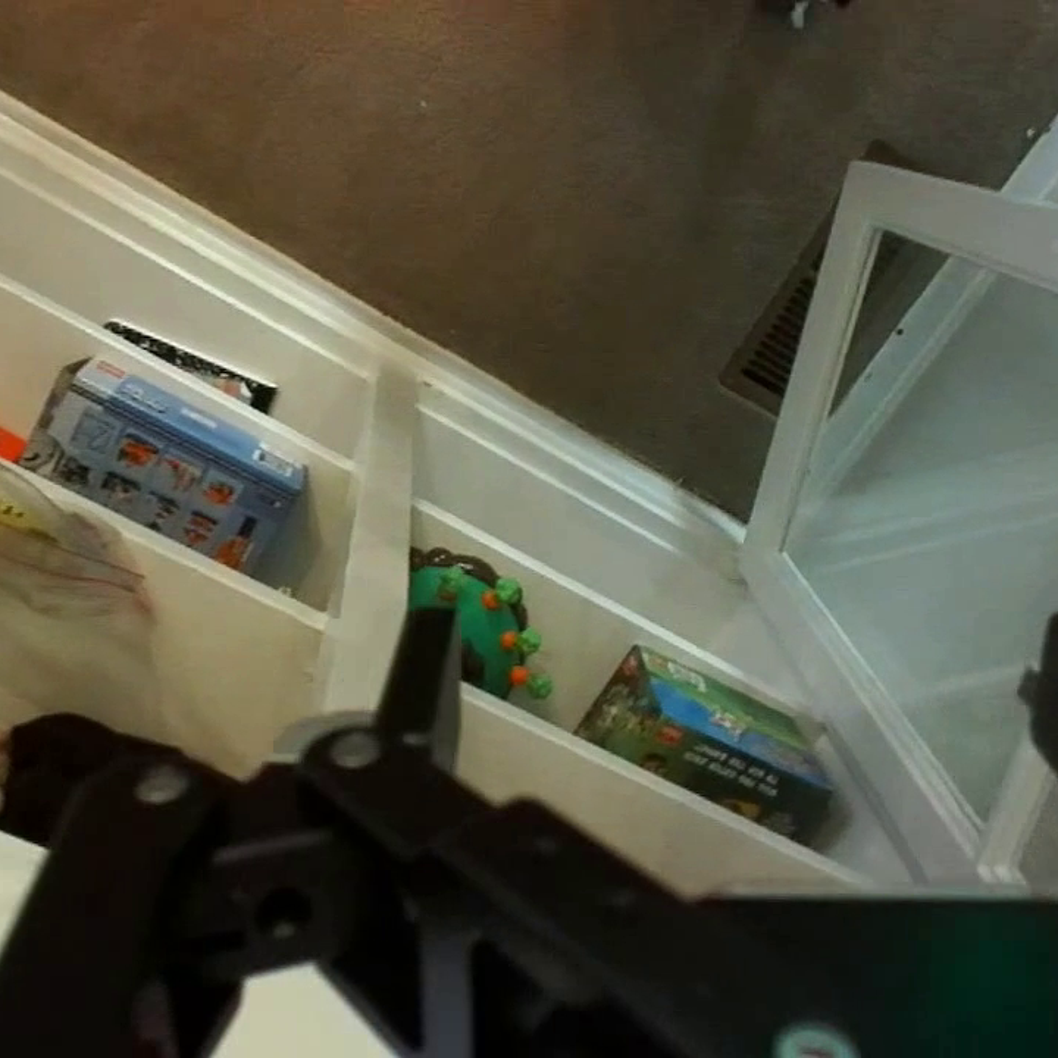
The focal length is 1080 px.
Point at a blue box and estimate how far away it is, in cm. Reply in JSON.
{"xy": [180, 463], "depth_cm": 85.9}
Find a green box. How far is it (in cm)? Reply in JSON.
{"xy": [709, 742], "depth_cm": 95.2}
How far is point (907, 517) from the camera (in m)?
1.219
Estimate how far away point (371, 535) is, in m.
0.773
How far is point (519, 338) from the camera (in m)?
1.327
